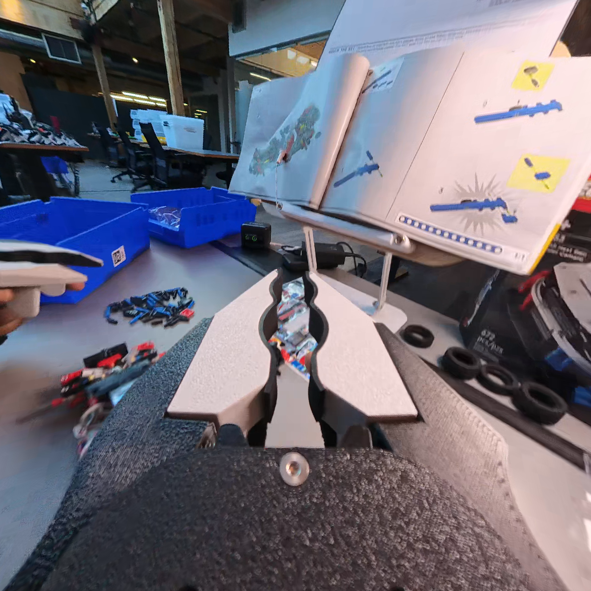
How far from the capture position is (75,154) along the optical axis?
2282mm

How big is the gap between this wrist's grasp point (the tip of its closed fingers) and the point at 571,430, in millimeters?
371

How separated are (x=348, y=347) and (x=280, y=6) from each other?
592.6 cm

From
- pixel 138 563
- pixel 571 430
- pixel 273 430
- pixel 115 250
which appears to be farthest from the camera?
pixel 115 250

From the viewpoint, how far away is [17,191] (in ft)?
10.755

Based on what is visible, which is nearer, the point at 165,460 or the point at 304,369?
the point at 165,460

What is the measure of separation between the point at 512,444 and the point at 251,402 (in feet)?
1.082

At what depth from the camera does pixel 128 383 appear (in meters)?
0.206

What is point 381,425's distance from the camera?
0.201 ft

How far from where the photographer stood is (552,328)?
0.291 meters

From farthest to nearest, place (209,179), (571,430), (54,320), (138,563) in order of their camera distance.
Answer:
(209,179)
(54,320)
(571,430)
(138,563)

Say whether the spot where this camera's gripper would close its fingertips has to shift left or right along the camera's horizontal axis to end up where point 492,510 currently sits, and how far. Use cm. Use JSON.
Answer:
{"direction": "right", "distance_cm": 3.8}

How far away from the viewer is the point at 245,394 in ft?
0.222

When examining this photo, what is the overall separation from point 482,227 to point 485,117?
0.112m

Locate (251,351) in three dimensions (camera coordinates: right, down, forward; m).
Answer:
(-0.015, 0.018, 0.082)

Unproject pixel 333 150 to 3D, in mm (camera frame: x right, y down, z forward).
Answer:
(51, -194, 331)

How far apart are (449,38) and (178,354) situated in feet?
1.413

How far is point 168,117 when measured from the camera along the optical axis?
368.9 centimetres

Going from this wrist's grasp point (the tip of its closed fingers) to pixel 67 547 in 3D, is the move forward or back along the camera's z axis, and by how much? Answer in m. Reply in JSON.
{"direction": "back", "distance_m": 0.110}

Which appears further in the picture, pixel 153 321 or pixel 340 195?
pixel 153 321

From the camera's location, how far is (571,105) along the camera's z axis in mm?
225

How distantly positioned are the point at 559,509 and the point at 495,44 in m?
0.447

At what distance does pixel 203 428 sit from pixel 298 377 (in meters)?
0.261

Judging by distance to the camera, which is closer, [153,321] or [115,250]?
[153,321]

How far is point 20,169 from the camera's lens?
3.302 metres

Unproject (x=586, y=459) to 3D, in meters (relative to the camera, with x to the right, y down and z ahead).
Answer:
(0.289, 0.163, 0.247)

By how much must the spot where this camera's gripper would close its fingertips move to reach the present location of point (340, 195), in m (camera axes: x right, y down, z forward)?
(0.059, -0.115, 0.168)
